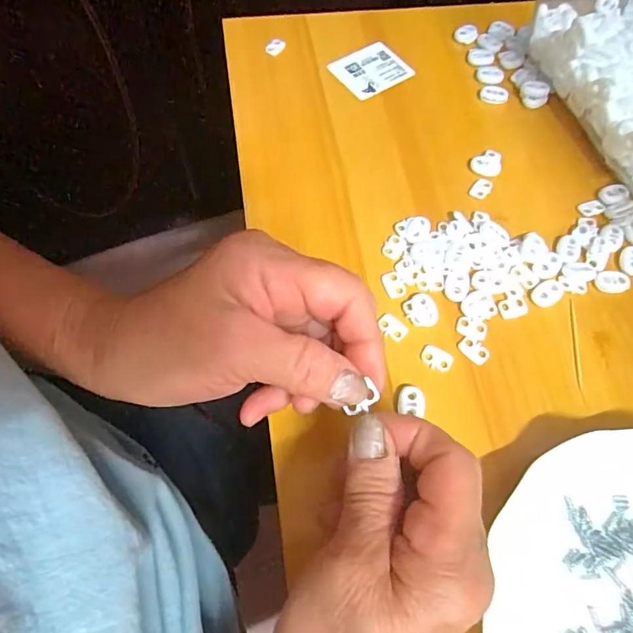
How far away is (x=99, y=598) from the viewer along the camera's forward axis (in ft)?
0.569

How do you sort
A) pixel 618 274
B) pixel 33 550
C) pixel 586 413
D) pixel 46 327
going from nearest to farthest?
pixel 33 550
pixel 46 327
pixel 586 413
pixel 618 274

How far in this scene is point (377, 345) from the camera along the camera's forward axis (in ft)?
0.700

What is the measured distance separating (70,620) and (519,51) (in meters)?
0.496

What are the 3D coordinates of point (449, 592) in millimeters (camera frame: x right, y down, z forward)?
(44, 90, 162)

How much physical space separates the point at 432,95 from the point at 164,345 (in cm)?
33.4

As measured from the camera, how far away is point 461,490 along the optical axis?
0.611ft

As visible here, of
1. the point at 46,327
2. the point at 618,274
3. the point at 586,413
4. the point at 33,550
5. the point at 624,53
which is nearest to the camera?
the point at 33,550

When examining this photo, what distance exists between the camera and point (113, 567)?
0.180 m

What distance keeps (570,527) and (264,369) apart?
0.624 feet

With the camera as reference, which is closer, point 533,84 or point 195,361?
point 195,361

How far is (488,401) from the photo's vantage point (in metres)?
0.295

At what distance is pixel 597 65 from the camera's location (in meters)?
0.366

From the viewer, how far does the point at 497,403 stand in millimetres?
295

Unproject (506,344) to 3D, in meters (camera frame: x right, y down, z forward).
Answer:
(0.119, 0.017, 0.310)

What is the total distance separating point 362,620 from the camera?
0.163m

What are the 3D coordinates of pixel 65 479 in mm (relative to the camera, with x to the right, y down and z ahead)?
(-95, 62, 187)

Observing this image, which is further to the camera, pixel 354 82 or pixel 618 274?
pixel 354 82

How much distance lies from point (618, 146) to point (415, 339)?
210mm

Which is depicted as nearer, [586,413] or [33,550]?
[33,550]

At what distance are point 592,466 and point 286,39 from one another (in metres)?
0.395

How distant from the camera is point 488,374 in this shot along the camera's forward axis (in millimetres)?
302

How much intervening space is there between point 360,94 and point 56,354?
12.58 inches
